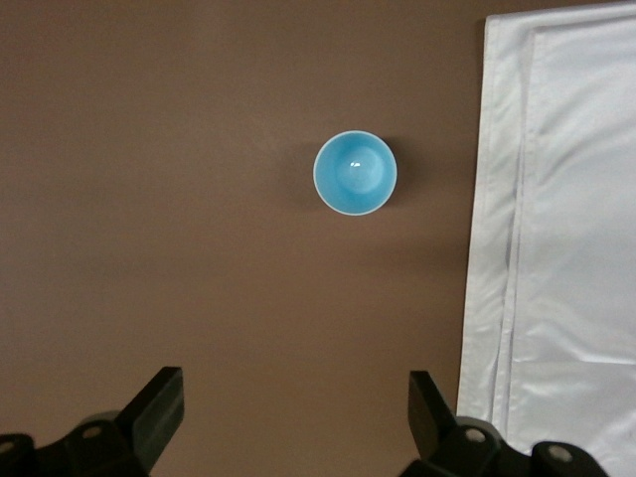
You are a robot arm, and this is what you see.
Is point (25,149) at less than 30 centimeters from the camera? nope
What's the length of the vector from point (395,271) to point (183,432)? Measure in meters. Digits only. 0.38
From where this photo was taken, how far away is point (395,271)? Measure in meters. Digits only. 0.45
